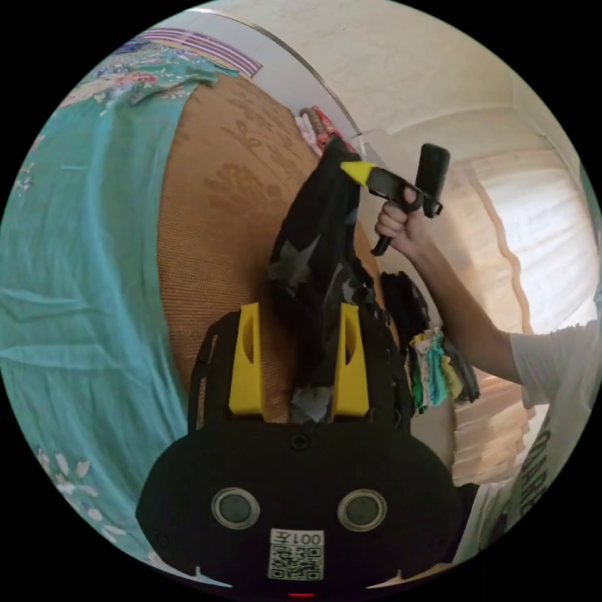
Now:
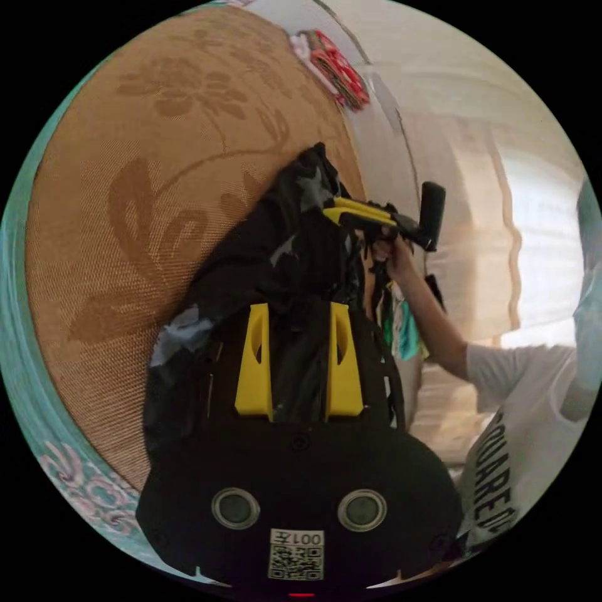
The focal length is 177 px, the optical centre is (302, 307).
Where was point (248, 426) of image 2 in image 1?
on the gripper
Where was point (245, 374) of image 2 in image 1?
moved
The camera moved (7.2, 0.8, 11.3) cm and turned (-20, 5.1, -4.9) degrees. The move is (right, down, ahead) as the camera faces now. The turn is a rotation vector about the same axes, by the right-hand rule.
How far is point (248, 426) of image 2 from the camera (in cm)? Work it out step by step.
Same point in image 1: it moves with the camera, so can't triangulate
Depth by eye ≈ 5.0 cm
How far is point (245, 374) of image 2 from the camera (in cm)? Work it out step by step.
Same point in image 1: it moved, so can't triangulate
Depth by eye ≈ 7.4 cm
